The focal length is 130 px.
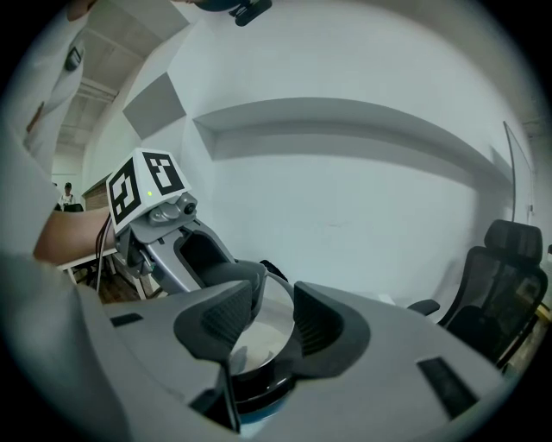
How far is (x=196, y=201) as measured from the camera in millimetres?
155

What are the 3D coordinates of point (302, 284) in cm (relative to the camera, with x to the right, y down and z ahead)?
(2.2, 5.3, 9.8)

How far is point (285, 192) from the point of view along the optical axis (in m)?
0.54

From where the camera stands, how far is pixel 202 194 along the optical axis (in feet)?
1.78

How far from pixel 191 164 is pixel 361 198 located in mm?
721

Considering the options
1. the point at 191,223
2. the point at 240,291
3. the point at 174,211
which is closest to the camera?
the point at 240,291

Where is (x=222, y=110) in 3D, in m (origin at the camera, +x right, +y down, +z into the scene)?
(-0.196, -0.406, 0.384)

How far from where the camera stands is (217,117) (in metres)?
0.43

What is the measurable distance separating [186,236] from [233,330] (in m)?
0.13

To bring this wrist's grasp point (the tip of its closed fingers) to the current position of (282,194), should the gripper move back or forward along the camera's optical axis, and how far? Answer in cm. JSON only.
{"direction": "forward", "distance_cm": 43.5}

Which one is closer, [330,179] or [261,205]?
[330,179]

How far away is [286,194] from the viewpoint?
21.18 inches

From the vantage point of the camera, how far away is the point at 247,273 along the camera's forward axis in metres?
0.15

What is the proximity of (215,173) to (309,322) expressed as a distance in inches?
26.58

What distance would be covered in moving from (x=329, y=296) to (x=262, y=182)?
0.53m

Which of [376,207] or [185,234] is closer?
[185,234]

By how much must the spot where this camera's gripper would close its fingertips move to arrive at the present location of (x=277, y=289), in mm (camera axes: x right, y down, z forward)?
(10, 58, 83)

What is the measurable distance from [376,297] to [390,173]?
53.6cm

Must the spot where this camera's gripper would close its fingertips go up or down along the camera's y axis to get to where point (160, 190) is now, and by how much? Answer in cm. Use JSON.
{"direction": "up", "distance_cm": 8.1}

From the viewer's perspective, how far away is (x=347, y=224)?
1.653 ft

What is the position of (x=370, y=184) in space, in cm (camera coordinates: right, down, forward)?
(39.6, -14.3, 46.4)

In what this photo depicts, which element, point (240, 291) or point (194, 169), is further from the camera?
point (194, 169)

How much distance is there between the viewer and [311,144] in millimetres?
489

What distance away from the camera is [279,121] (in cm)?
48.6

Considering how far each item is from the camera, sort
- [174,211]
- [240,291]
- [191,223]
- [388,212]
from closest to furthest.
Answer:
[240,291], [174,211], [191,223], [388,212]

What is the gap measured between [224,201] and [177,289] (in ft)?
1.78

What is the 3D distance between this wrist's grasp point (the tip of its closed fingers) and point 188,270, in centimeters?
8.3
